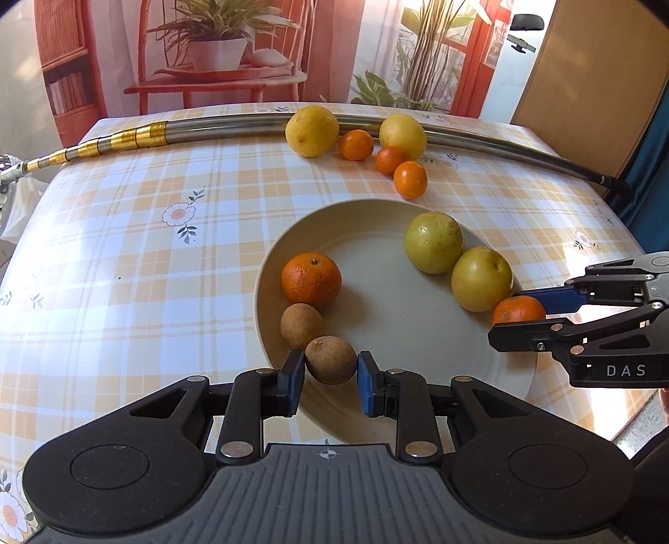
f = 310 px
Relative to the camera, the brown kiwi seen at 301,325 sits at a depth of 17.0 centimeters.
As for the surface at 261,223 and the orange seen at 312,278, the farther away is the surface at 261,223.
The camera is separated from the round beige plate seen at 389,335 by 20.2 centimeters.
